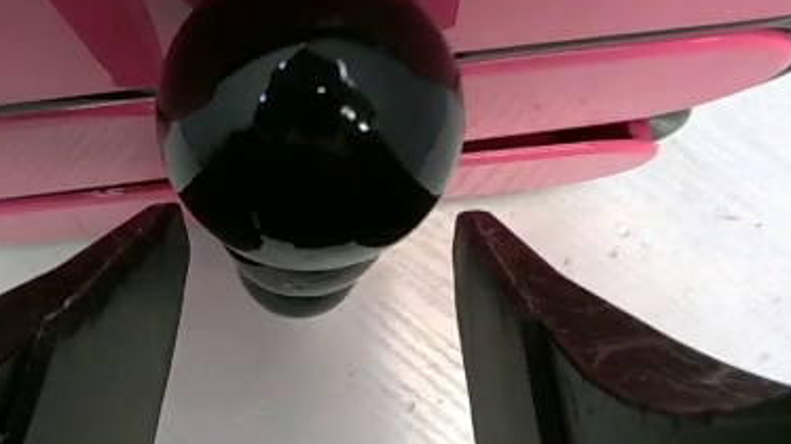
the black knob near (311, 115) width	3.0 centimeters.
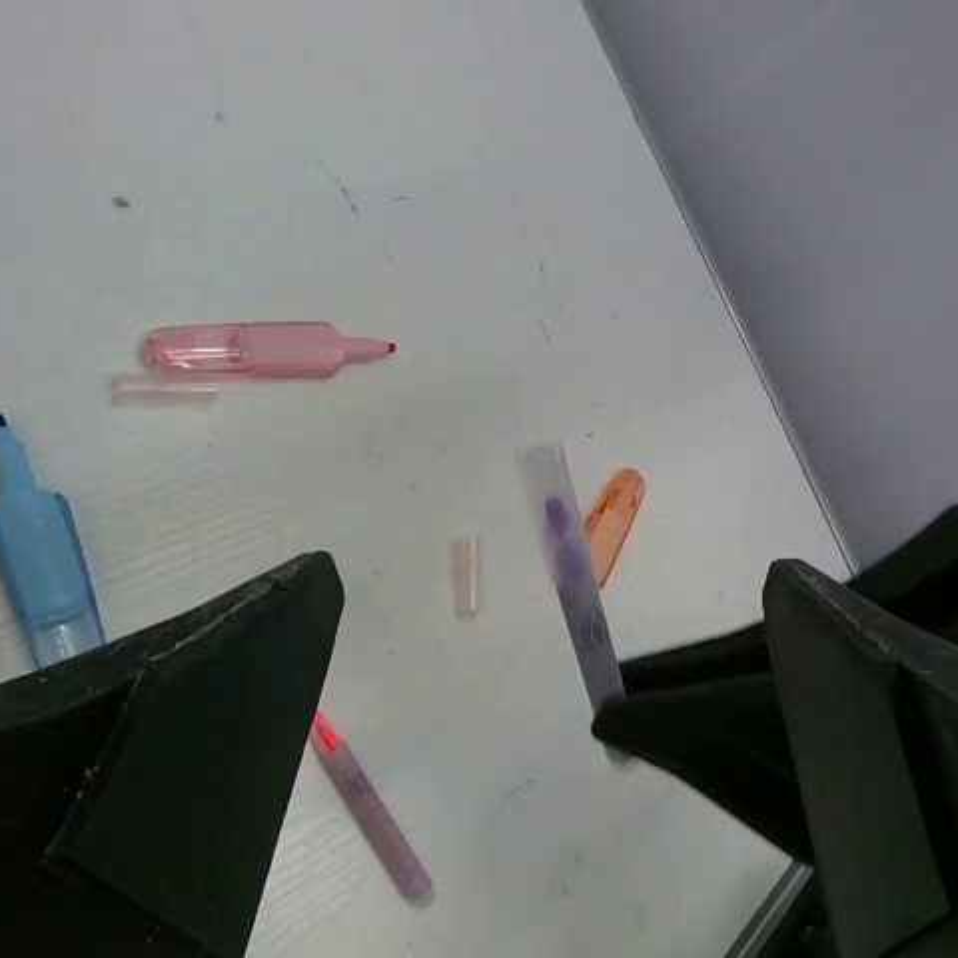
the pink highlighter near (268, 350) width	2.5 centimeters.
